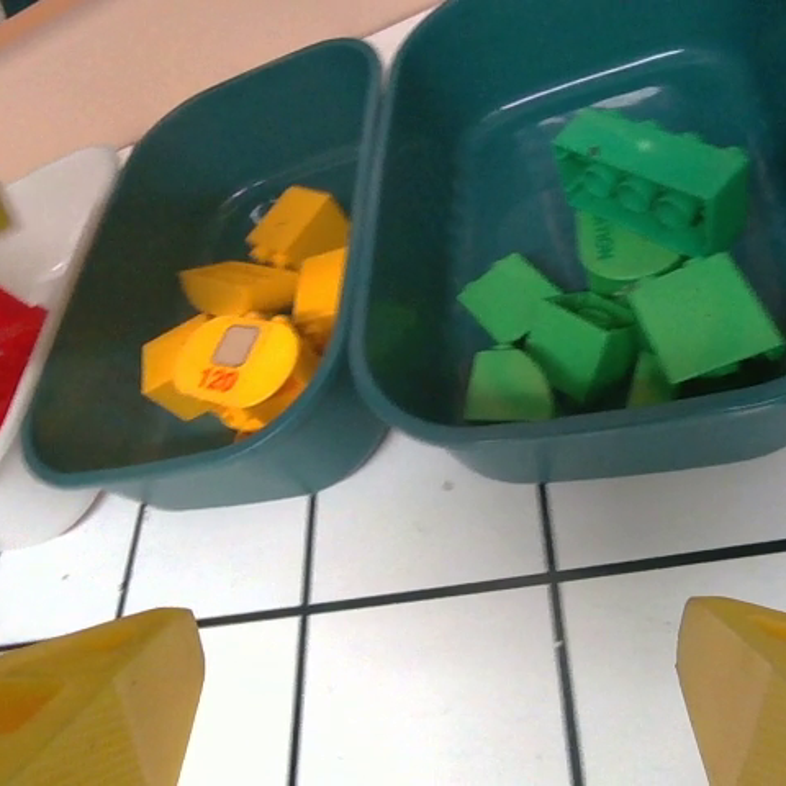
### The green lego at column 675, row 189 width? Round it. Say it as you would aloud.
Three centimetres.

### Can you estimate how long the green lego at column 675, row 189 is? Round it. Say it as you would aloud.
Seven centimetres.

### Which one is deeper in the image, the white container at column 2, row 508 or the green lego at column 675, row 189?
The white container.

